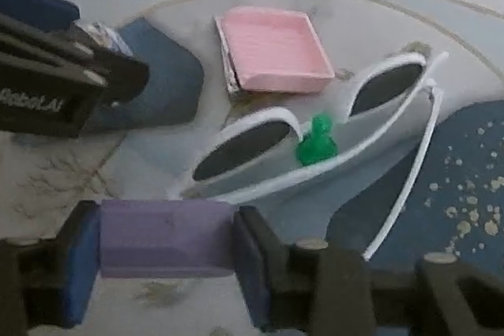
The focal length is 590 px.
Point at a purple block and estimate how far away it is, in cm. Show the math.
Position in the image: (165, 238)
Edges: (166, 200), (166, 278)
Size in the image = 278 - 200 = 78 px
True size: about 1.8 cm
Distance = focal length * true size / size in the image = 590 * 1.8 / 78 = 13.6 cm
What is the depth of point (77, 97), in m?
0.148
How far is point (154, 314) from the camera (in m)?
0.198
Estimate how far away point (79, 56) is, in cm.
16.4
